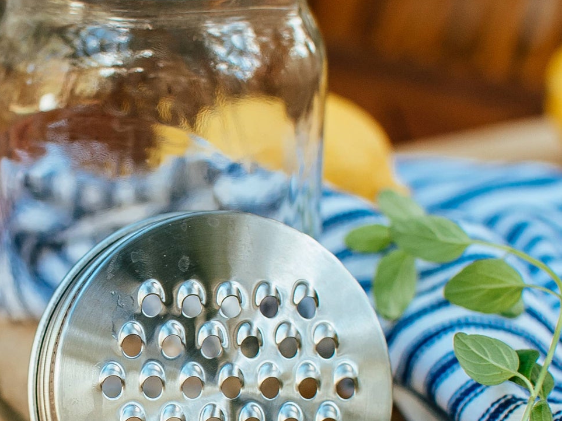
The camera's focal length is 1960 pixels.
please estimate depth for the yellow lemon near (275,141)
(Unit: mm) 521 mm.
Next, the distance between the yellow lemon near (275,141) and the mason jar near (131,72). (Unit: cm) 4.7 cm.
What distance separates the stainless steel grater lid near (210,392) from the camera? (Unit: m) 0.450 m.
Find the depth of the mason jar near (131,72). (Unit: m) 0.498 m.
